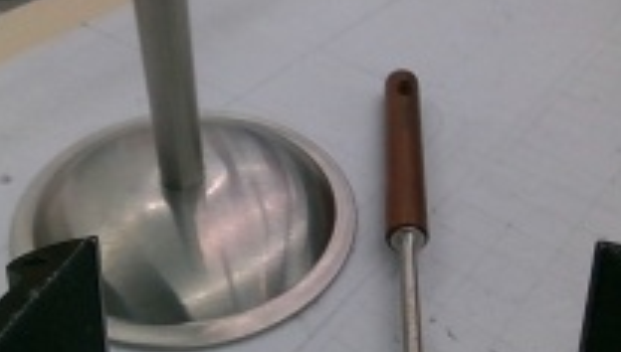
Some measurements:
Tell me the distance from the camera to the steel shaft near (416, 335).
[A] 22.5 centimeters
[B] 46.6 centimeters
=> A
Tell me the distance from the camera to pixel (276, 144).
[A] 14.9 centimeters
[B] 31.9 centimeters
=> B
The steel shaft near (416, 335) is how far from pixel (616, 302)?
[A] 53.7 centimeters
[B] 34.0 centimeters
[C] 21.6 centimeters
[D] 13.7 centimeters
=> D
what's the gap in depth from pixel (222, 338) to pixel (562, 34)
[A] 4.4 centimeters
[B] 42.5 centimeters
[C] 9.3 centimeters
[D] 19.9 centimeters
=> D
Is pixel (138, 85) or is pixel (616, 302) the farther one from the camera?
[A] pixel (616, 302)
[B] pixel (138, 85)
=> B
Can you tell how far pixel (335, 102) is from the camera?
[A] 35.8 centimeters
[B] 219.7 centimeters
[C] 65.6 centimeters
[D] 120.0 centimeters
=> A
Say how far pixel (222, 338) is from pixel (276, 144).
[A] 44.8 centimeters
[B] 28.5 centimeters
[C] 18.2 centimeters
[D] 11.6 centimeters
=> D
What's the z-distance of pixel (117, 240) from the camera?
[A] 11.9 centimeters
[B] 26.2 centimeters
=> B
